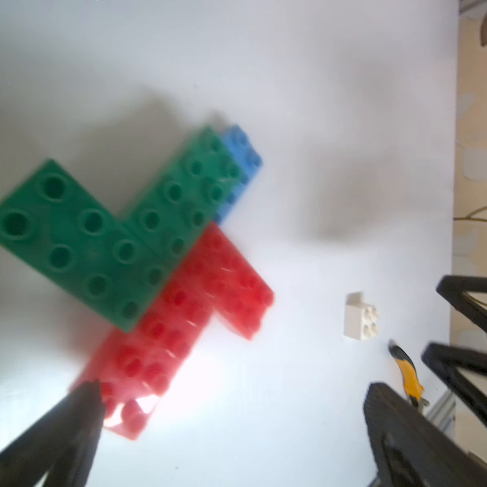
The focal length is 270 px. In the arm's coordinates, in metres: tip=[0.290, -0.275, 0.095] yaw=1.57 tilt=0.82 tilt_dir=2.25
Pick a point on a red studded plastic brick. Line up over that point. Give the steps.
Red studded plastic brick: at (215, 269)
Spot straight below the gripper: (178, 358)
Error right in the image ~ 0.021 m
Error up in the image ~ 0.038 m
Image right, in the arm's axes = (cos(yaw), sin(yaw)) = (cos(1.57), sin(1.57)) = (0.001, 1.000)
Image up, in the arm's axes = (-sin(yaw), cos(yaw)) = (-1.000, 0.001)
Move = error right * image right + error up * image up = 0.021 * (0.001, 1.000) + 0.038 * (-1.000, 0.001) = (-0.038, 0.021) m
Goal = tip + move = (0.290, -0.275) + (-0.038, 0.021) = (0.252, -0.254) m
Length of the move = sqrt((-0.038)**2 + 0.021**2) = 0.043 m
Already lined up (within 0.02 m)? 0.043 >= 0.02, so no
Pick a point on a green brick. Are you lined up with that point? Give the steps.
Green brick: at (50, 222)
Spot straight below the gripper: (178, 358)
Error right in the image ~ -0.050 m
Error up in the image ~ 0.058 m
Image right, in the arm's axes = (cos(yaw), sin(yaw)) = (cos(1.57), sin(1.57)) = (0.001, 1.000)
Image up, in the arm's axes = (-sin(yaw), cos(yaw)) = (-1.000, 0.001)
Move = error right * image right + error up * image up = -0.050 * (0.001, 1.000) + 0.058 * (-1.000, 0.001) = (-0.058, -0.050) m
Goal = tip + move = (0.290, -0.275) + (-0.058, -0.050) = (0.232, -0.325) m
Length of the move = sqrt((-0.058)**2 + (-0.050)**2) = 0.077 m
Lined up (within 0.02 m)? 0.077 >= 0.02, so no
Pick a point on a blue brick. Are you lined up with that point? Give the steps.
Blue brick: at (247, 158)
Spot straight below the gripper: (178, 358)
Error right in the image ~ 0.054 m
Error up in the image ~ 0.100 m
Image right, in the arm's axes = (cos(yaw), sin(yaw)) = (cos(1.57), sin(1.57)) = (0.001, 1.000)
Image up, in the arm's axes = (-sin(yaw), cos(yaw)) = (-1.000, 0.001)
Move = error right * image right + error up * image up = 0.054 * (0.001, 1.000) + 0.100 * (-1.000, 0.001) = (-0.100, 0.054) m
Goal = tip + move = (0.290, -0.275) + (-0.100, 0.054) = (0.190, -0.221) m
Length of the move = sqrt((-0.100)**2 + 0.054**2) = 0.114 m
Lined up (within 0.02 m)? 0.114 >= 0.02, so no
